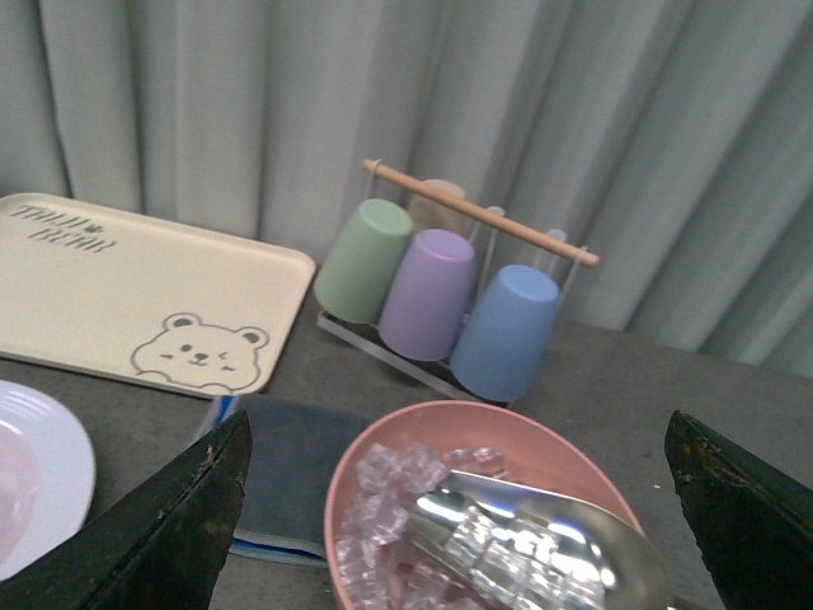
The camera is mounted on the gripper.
jaw tip to the plate @ (46, 451) distance (meters): 0.368
